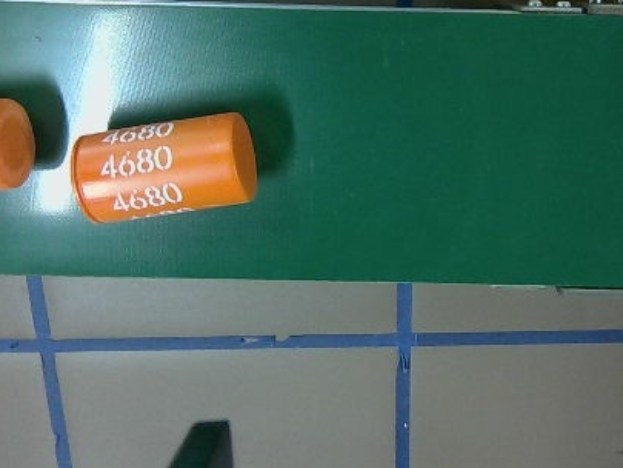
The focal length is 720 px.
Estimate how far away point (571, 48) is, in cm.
36.2
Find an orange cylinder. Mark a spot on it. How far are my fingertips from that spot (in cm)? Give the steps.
Where the fingertips would meet: at (444, 431), depth: about 16.0 cm
Orange cylinder: at (171, 167), depth: about 35.2 cm
Forward = object depth - fingertip depth = 35.2 - 16.0 = 19.2 cm
Right of the fingertips: about -12.0 cm
Down from the fingertips: about -6.1 cm
Straight-line distance = sqrt(forward^2 + right^2 + down^2) = sqrt(19.2^2 + (-12.0)^2 + (-6.1)^2) = 23.4 cm
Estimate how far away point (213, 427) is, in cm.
14.0
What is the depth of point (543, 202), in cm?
38.6
